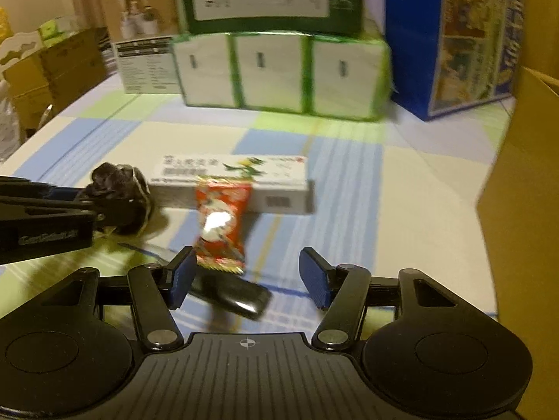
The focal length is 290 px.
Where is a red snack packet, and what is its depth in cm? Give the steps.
Pixel: (220, 199)
Edges: (217, 269), (224, 178)
Size in pixels = √((224 - 217)² + (269 - 178)²) = 91 px
True size ≈ 6.6 cm
Depth = focal length × true size / size in pixels = 290 × 6.6 / 91 = 21.0 cm
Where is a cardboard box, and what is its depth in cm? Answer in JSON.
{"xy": [454, 5], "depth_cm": 21.0}
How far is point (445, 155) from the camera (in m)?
0.249
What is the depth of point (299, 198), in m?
0.209
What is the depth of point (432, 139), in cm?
27.1
